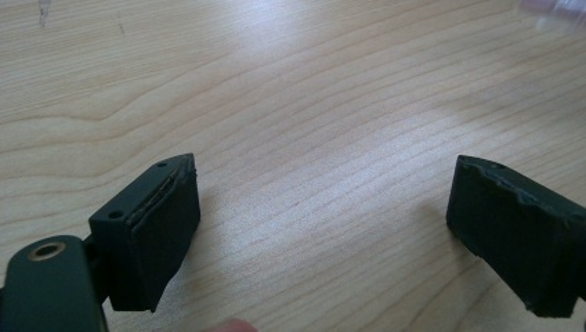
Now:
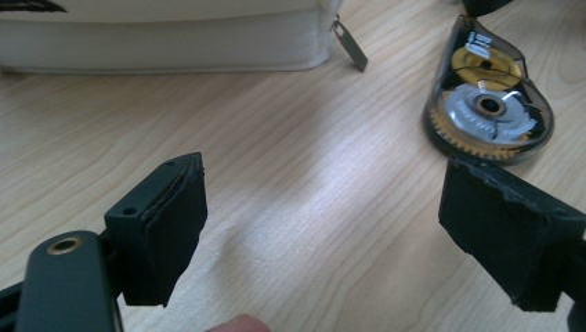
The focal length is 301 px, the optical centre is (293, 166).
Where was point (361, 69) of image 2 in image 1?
out of view
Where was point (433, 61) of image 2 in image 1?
out of view
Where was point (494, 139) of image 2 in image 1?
out of view
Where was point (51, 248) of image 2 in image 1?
on the gripper
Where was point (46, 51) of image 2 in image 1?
out of view
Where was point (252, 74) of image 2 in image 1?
out of view
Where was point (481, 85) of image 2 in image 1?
out of view
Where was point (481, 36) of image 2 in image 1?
out of view
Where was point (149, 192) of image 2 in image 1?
on the gripper
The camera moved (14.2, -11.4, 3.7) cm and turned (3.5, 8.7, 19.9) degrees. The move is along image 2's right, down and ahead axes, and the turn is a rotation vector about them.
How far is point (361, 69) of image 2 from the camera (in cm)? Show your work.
Match in image 1: out of view, so can't triangulate
Depth by eye ≈ 15.8 cm
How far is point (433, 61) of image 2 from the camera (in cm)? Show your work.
Match in image 1: out of view, so can't triangulate
Depth by eye ≈ 16.1 cm
